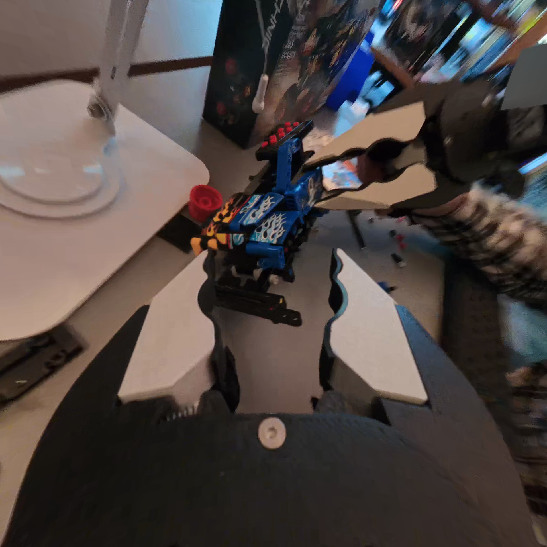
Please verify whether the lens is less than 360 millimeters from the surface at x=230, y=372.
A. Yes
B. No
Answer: A.
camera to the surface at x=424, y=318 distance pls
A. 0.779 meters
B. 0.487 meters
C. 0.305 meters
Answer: C.
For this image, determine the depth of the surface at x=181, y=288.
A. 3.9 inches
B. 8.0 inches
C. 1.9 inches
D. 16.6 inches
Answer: A.
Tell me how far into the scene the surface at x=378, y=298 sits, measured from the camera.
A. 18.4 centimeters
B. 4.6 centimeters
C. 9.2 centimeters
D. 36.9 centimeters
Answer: C.
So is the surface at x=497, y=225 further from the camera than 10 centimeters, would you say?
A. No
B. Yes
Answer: B.
